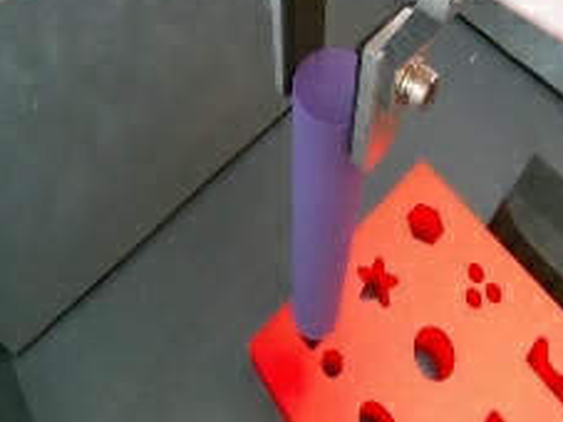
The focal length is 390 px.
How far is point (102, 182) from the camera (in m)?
0.390
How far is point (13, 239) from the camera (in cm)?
35.4
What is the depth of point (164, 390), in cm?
35.9
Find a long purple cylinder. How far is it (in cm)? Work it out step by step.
Location: (316, 202)
Edges: (294, 194), (358, 195)
Size in pixels = sqrt((358 - 294)^2 + (195 - 194)^2) = 64 px
Physical size: about 3.0 cm
Distance from the camera = focal length * physical size / size in pixels = 390 * 3.0 / 64 = 18.3 cm
